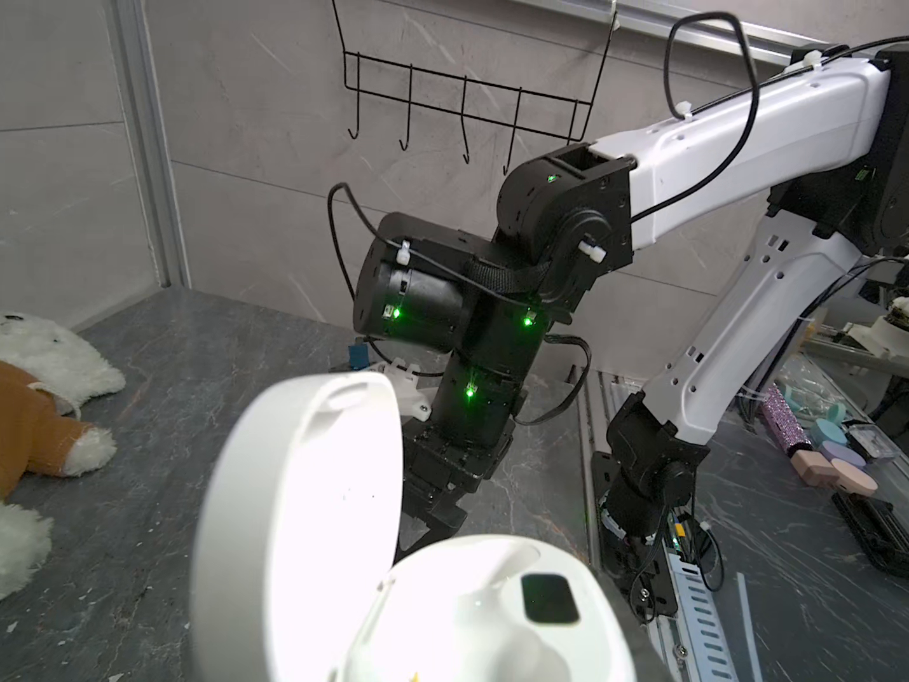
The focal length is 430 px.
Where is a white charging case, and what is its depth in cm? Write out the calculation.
Pixel: (389, 634)
Edges: (192, 567), (587, 567)
Size in pixels = 587 − 192 = 395 px
Real size ≈ 6.5 cm
Distance = focal length × real size ÷ size in pixels = 430 × 6.5 ÷ 395 = 7.1 cm
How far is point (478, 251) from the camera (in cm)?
25.7
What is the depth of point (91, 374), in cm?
47.4
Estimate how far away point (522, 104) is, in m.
0.58
